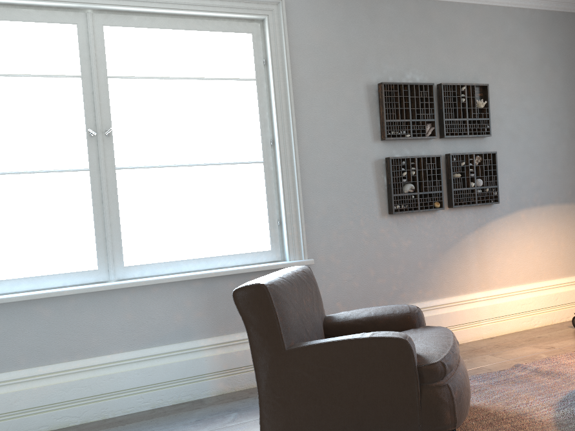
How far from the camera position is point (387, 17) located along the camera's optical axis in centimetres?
428

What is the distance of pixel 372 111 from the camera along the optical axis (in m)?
4.19

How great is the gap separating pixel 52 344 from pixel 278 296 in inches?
60.0

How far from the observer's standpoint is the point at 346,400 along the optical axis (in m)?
2.37

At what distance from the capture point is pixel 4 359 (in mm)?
3114

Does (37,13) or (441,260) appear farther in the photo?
(441,260)

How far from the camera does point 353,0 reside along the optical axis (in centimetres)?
417

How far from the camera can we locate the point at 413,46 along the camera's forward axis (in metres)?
4.37

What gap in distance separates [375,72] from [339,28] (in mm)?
416

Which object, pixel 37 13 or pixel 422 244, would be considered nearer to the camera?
pixel 37 13

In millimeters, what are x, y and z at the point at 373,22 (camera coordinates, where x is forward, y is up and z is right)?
(4227, 1421, 630)

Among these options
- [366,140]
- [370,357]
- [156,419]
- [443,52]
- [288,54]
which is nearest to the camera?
[370,357]

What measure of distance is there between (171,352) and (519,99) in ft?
11.3

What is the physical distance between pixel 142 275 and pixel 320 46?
1995 millimetres

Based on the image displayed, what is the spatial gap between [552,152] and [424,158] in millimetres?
1394

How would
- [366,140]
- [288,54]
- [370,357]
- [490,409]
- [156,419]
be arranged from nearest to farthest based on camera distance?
[370,357]
[490,409]
[156,419]
[288,54]
[366,140]

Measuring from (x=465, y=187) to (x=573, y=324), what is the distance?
1.39m

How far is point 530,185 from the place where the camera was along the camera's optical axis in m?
4.81

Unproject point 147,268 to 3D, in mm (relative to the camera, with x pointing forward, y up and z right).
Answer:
(3500, -328, -862)

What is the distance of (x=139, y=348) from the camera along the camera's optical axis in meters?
3.42

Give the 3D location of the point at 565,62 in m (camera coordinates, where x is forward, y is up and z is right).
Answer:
(5.04, 1.33, 2.42)

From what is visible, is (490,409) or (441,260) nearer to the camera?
(490,409)

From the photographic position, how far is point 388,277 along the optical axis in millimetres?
4185
